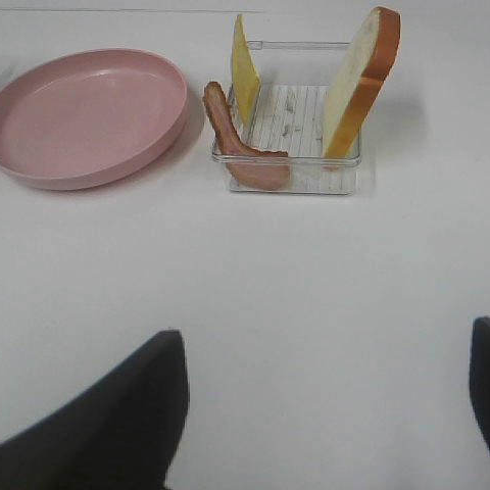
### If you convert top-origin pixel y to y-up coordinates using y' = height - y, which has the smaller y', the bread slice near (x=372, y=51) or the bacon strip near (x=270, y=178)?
the bacon strip

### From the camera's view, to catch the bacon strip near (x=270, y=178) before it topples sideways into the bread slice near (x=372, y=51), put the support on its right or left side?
right

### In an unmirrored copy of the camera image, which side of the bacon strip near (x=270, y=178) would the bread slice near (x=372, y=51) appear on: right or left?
right

